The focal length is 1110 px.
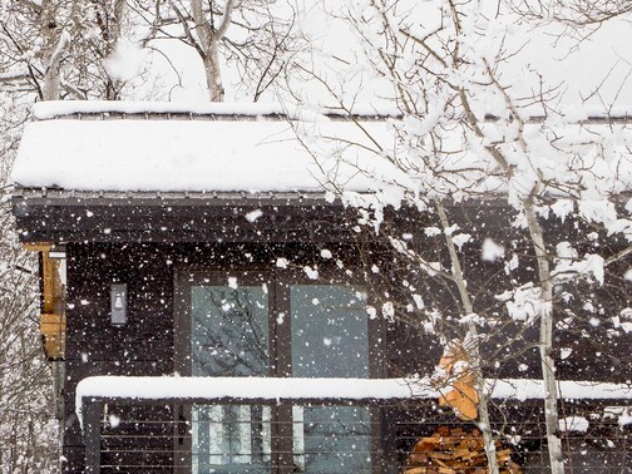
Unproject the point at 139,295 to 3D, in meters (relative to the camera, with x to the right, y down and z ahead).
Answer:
(-1.55, 0.52, 9.74)

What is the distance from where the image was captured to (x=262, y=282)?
388 inches

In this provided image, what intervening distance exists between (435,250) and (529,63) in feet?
7.10

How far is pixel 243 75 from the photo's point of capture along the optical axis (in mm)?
18088

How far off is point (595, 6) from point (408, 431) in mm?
3863

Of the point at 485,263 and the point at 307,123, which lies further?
the point at 485,263

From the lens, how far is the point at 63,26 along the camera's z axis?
15969mm

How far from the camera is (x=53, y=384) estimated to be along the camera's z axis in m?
17.1

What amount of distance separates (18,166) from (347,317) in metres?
3.25

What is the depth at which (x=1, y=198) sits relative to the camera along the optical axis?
52.9 feet

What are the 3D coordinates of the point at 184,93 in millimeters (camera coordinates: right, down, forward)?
(-2581, -2832, 21633)

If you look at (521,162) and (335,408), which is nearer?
(521,162)

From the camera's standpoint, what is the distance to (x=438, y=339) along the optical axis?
9802 mm

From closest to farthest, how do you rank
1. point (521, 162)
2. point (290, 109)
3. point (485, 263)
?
1. point (521, 162)
2. point (290, 109)
3. point (485, 263)

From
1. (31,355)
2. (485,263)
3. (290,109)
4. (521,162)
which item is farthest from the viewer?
(31,355)

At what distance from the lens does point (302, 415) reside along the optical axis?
1006 cm

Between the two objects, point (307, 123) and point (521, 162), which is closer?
point (521, 162)

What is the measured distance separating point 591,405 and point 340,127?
11.2 feet

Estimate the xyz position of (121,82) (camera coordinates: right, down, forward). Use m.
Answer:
(-3.16, -2.51, 17.63)

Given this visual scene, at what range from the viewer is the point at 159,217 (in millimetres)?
8990

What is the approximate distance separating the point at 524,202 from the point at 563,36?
2.60 metres

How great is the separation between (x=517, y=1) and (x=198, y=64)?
10262 mm

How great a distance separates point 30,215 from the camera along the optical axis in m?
8.75
